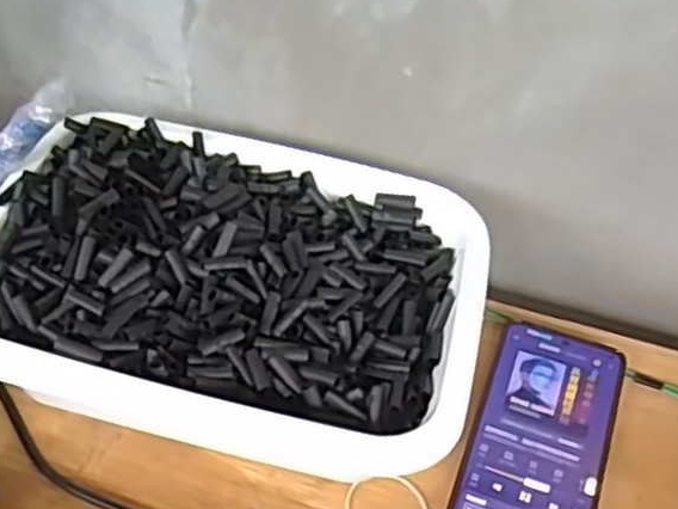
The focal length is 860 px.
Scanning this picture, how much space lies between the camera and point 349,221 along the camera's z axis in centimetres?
55.5

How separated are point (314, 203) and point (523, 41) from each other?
15.8 centimetres

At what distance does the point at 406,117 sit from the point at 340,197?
9.2 centimetres

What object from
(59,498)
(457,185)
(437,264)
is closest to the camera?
(59,498)

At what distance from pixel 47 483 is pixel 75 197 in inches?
6.60

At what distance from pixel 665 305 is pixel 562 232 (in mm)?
89

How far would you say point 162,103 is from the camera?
2.165ft

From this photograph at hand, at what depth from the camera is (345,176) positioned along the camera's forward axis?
569 mm

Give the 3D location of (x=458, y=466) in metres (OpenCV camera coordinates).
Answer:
(0.070, 0.124, 0.505)

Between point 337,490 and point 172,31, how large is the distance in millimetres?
336

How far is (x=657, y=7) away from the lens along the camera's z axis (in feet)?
1.712

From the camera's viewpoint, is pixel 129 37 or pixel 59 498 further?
pixel 129 37

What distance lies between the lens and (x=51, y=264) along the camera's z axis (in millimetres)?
482

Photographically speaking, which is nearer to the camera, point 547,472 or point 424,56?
point 547,472

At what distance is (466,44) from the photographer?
570 millimetres

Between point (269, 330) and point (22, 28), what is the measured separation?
1.085 feet

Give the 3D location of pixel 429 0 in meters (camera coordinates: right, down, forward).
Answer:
(0.053, -0.153, 0.558)

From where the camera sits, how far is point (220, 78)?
628 mm

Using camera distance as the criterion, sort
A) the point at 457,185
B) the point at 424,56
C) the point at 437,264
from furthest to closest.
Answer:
1. the point at 457,185
2. the point at 424,56
3. the point at 437,264

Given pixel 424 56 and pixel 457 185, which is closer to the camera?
pixel 424 56

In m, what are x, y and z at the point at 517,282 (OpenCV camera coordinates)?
(0.133, 0.023, 0.672)

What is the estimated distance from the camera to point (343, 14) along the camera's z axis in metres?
0.570

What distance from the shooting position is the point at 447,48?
22.64 inches
